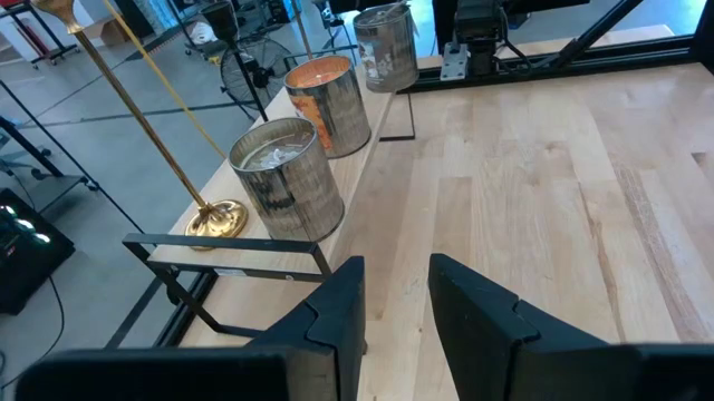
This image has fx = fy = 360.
Query: How far forward of the tool tip is the gold stem at pixel <199, 199>, along the tool axis, in centimetres? Number only.
Result: 24.5
Query: How far to the left or right of where the gripper is pointing is the gold stem at pixel <199, 199>, in centimetres? Number only. Count right as positive.
Result: -17.3
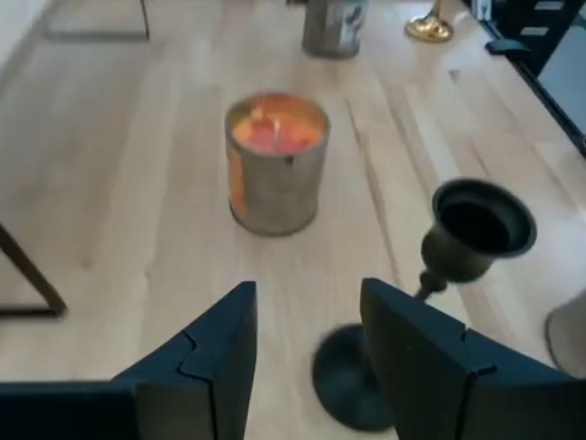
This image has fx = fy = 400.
Query: How far forward of the tool tip is the black candle stick holder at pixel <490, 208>, along the tool axis, in centimetres? Number only.
Result: 3.0
Query: How far to the left or right of where the gripper is pointing is the black candle stick holder, in centimetres? Number only. Positive means right.
Result: 6.4
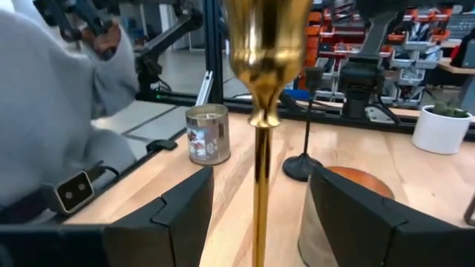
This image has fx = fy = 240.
Query: How far forward of the tool tip is the black candle stick holder at pixel <299, 164>, along the tool axis, in centimetres? Number only.
Result: 25.4
Query: How far to the left or right of where the gripper is pointing is the black candle stick holder at pixel <299, 164>, in centimetres? Number only. Positive means right.
Result: 8.8
